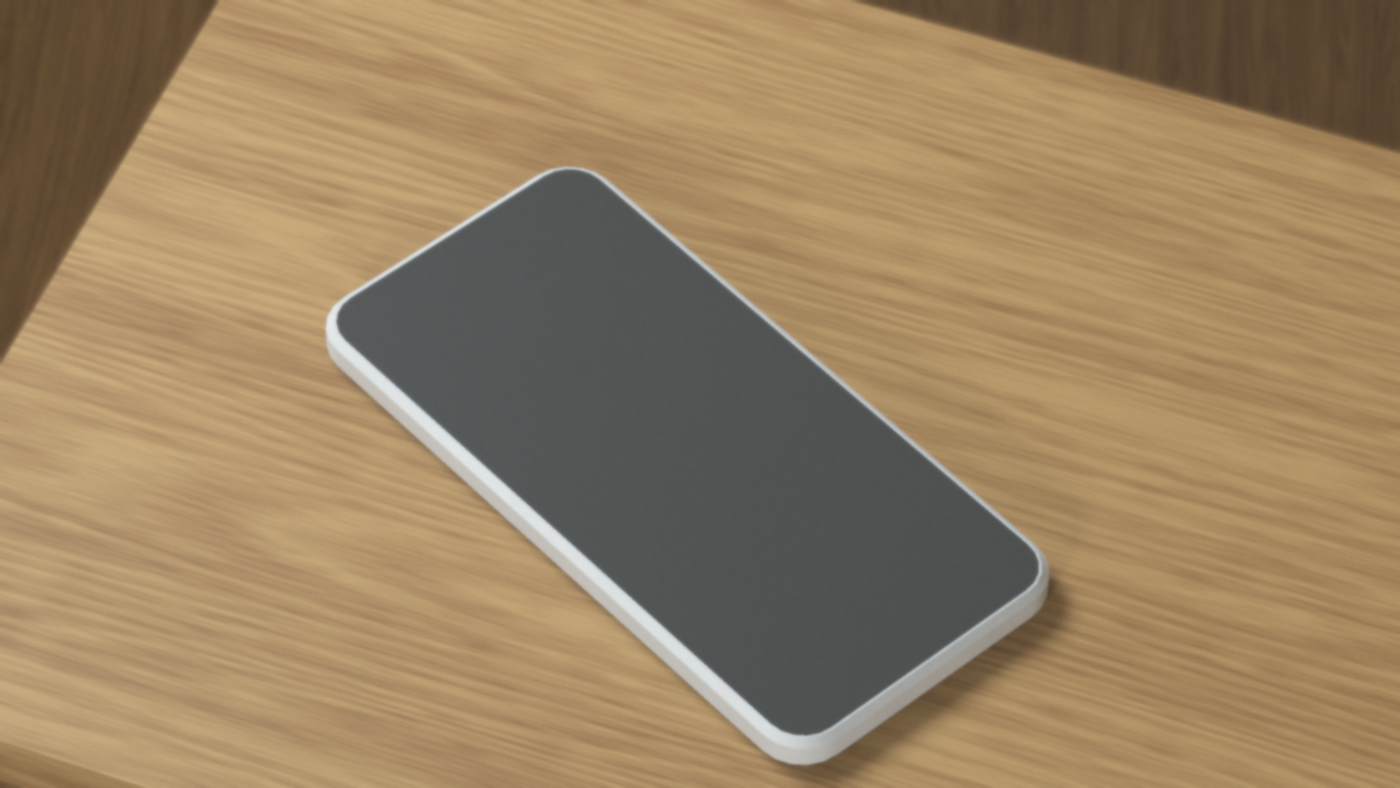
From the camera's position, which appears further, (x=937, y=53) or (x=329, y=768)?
(x=937, y=53)

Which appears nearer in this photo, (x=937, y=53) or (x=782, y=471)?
(x=782, y=471)

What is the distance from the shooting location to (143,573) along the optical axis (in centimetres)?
118.6

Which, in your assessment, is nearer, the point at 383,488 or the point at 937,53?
the point at 383,488

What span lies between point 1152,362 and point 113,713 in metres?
0.228

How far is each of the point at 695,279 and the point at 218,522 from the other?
0.113 m

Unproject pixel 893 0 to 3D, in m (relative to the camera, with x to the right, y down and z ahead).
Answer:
(0.110, -0.223, 3.375)

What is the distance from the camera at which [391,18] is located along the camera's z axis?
1.288 metres

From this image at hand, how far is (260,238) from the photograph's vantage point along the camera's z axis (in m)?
1.245

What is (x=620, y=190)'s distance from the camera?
125.6cm

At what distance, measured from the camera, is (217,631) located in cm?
117.7

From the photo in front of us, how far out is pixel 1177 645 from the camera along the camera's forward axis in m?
1.179

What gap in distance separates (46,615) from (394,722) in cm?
7.4

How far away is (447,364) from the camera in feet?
3.978

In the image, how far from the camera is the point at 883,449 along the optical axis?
1200mm

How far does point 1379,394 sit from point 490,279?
0.184 m

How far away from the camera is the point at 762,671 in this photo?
1.162 meters

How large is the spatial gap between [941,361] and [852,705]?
98 millimetres

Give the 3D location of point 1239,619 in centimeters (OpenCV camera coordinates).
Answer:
(10.7, 4.5, 118.3)

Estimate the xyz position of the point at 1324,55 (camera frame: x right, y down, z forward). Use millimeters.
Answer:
(351, -190, 3352)

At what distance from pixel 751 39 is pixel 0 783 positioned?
1.779 m
